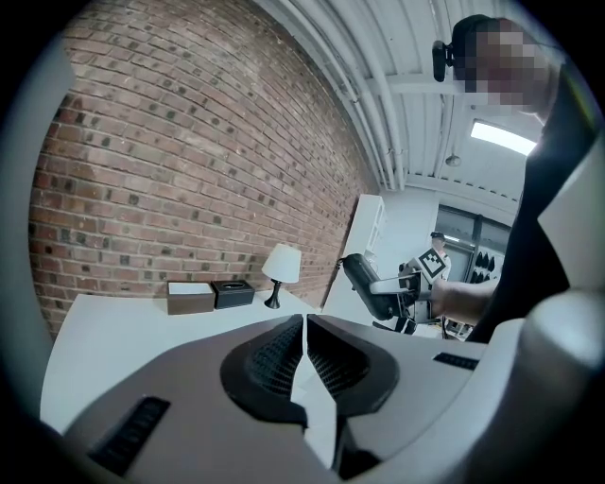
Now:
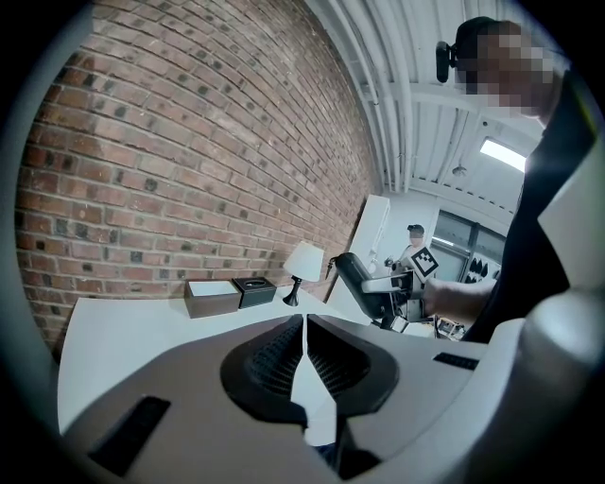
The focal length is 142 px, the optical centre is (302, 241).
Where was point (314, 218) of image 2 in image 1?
[296, 221]
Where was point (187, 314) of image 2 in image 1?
[167, 311]
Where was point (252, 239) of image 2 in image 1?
[229, 243]
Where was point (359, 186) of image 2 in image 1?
[348, 186]
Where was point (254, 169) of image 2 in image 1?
[224, 178]
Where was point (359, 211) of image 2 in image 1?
[352, 211]
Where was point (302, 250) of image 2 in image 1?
[277, 253]
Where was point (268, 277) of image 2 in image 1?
[250, 280]
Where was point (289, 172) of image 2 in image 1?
[262, 177]
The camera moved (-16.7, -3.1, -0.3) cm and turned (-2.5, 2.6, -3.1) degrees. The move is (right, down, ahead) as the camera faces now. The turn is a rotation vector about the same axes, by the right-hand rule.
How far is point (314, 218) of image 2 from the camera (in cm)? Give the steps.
Match in image 1: (296, 221)
Lens distortion: small
Corrected for the turn = (296, 221) rotated by (2.5, -2.6, 3.1) degrees = (291, 214)
Parallax in x = 291 − 314 = -23 px
Pixels from centre = 291 − 302 = -11 px
Depth = (focal length × move right − pixels from centre × move ahead) ÷ parallax = (142 × (-16.7) − (-11) × (-0.3)) ÷ (-23) = (-2371.4 − 3.3) ÷ (-23) = -2374.7 ÷ (-23) = 103.2 cm
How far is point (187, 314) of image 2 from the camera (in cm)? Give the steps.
Match in image 1: (167, 311)
Lens distortion: too large to triangulate
Estimated depth ≈ 41.2 cm
